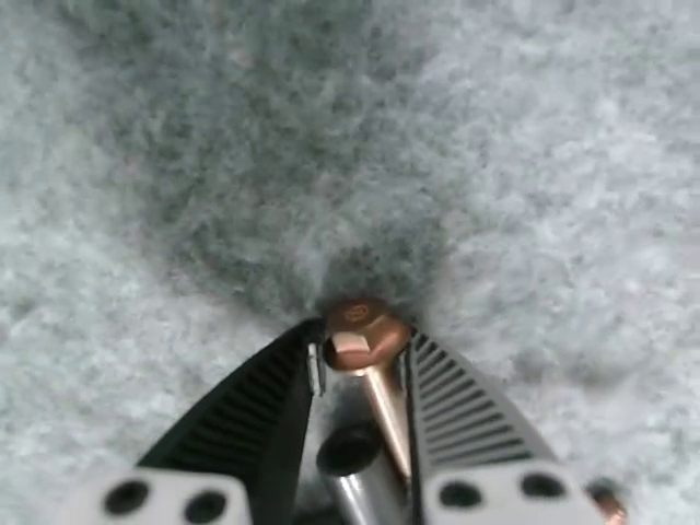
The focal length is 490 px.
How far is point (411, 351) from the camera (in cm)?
10.7
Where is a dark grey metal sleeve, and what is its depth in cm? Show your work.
Pixel: (358, 475)
Endpoints: (331, 494), (391, 468)
Apparent size = √((391 - 331)² + (494 - 468)²) = 65 px
Real size ≈ 1.5 cm
Depth = focal length × real size / apparent size = 490 × 1.5 / 65 = 11.3 cm
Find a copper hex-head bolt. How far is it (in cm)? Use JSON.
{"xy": [368, 338], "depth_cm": 10.4}
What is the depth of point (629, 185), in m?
0.110
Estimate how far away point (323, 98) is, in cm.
9.9
